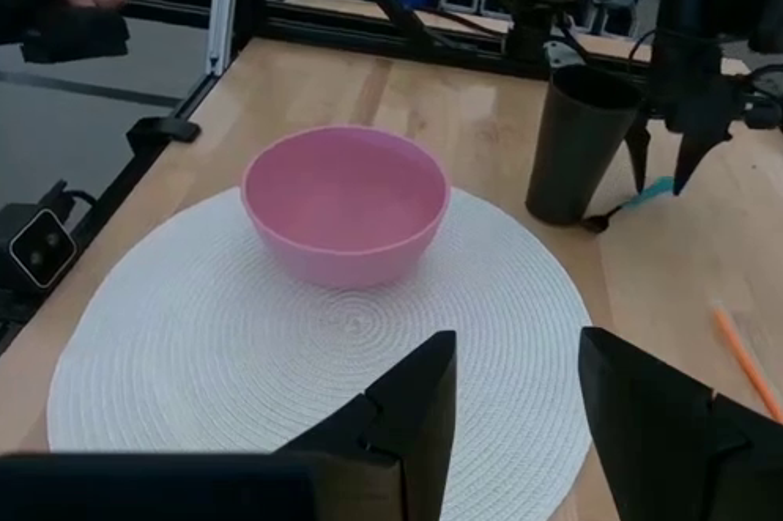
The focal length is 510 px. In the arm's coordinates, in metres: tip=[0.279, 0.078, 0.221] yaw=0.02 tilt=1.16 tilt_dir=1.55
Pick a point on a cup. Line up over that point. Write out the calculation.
Cup: at (580, 148)
Going straight down, the gripper lands: below the image
Gap right in the image ≈ 0.098 m
Gap up in the image ≈ 0.302 m
Image right, in the arm's axes = (cos(yaw), sin(yaw)) = (cos(0.02), sin(0.02)) = (1.000, 0.020)
Image up, in the arm's axes = (-sin(yaw), cos(yaw)) = (-0.020, 1.000)
Move = gap right × image right + gap up × image up = 0.098 × (1.000, 0.020) + 0.302 × (-0.020, 1.000) = (0.092, 0.304) m
Goal = tip + move = (0.279, 0.078) + (0.092, 0.304) = (0.371, 0.382) m
Distance to move = √(0.092² + 0.304²) = 0.318 m
Lined up before moving (within 0.02 m)? 0.318 ≥ 0.02, so no
